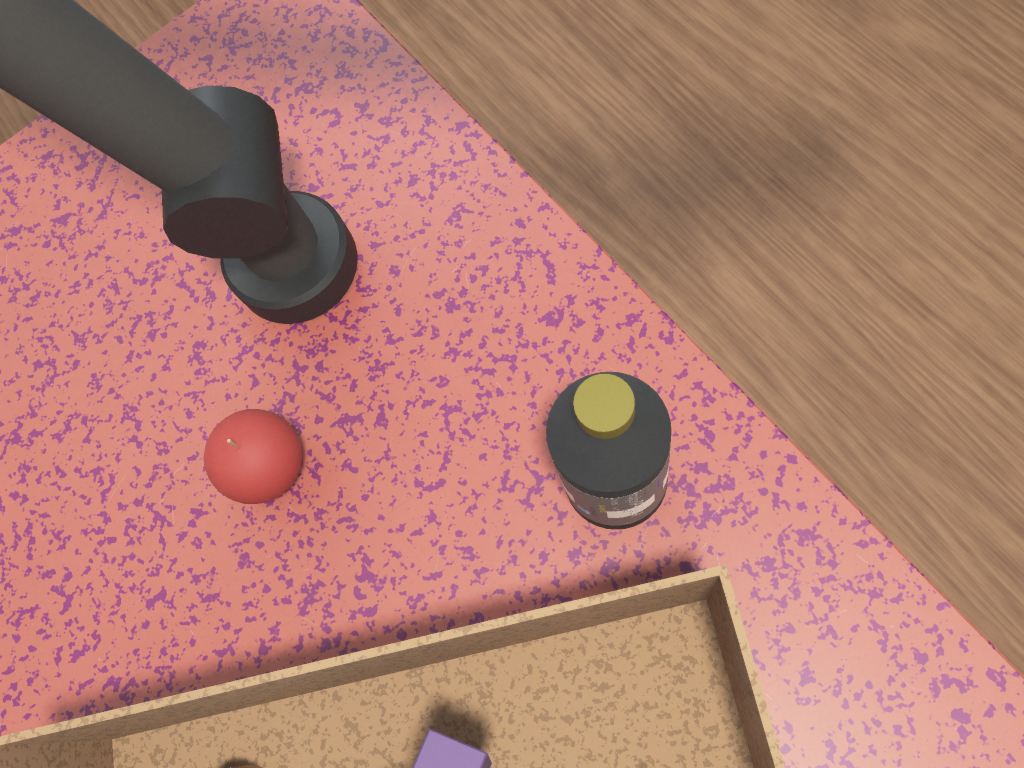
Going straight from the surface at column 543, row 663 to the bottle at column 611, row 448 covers 7.0 inches.
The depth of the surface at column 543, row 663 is 22.9 inches.
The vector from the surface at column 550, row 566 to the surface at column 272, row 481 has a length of 7.4 inches.
